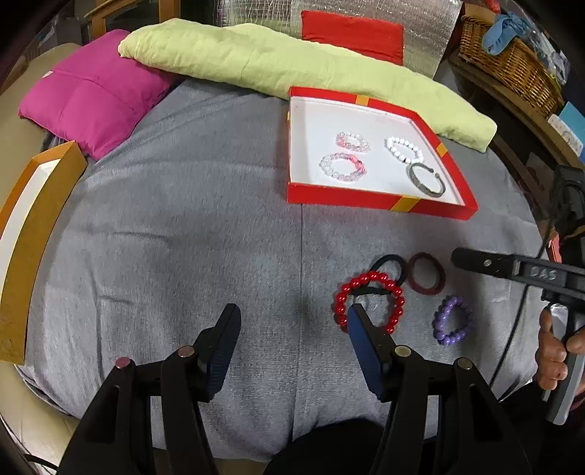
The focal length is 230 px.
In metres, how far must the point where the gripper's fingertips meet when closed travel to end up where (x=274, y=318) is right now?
0.048

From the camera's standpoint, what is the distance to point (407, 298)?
18.8 cm

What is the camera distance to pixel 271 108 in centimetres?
33.1

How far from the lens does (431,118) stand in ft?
1.164

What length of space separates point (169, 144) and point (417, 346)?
0.386 metres

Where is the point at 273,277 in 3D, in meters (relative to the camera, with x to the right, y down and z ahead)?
(-0.015, 0.022, 0.188)

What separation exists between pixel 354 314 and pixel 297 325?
0.249ft

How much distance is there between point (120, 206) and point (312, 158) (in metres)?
0.251

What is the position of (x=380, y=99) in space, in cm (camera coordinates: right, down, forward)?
(18.1, -30.7, 35.4)

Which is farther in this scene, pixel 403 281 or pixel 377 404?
pixel 403 281

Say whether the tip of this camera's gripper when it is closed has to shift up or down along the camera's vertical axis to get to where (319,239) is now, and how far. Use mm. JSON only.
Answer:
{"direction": "up", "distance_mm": 46}

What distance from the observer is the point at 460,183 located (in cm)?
26.0

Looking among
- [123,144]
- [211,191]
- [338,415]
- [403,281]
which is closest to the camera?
[338,415]

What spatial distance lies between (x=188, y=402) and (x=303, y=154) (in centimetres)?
28.1

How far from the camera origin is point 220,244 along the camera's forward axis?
0.650 feet

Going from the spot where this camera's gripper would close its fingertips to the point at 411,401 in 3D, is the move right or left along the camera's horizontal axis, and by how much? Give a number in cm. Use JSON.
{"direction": "right", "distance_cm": 3.6}

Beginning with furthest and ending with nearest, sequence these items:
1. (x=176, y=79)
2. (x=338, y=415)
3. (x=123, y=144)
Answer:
(x=176, y=79), (x=123, y=144), (x=338, y=415)

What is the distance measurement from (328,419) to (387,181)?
27.1 centimetres

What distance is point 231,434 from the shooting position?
136 millimetres

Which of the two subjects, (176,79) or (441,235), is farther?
(176,79)

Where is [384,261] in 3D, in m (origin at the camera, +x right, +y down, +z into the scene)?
(0.088, 0.011, 0.202)

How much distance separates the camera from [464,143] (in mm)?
386

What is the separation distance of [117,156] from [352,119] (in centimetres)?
39.0

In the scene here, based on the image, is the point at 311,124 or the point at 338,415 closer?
the point at 338,415

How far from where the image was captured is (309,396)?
149 millimetres

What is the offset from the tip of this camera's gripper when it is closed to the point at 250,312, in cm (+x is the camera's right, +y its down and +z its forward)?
(-3.3, 1.5, 4.2)

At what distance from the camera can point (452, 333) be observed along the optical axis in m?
0.173
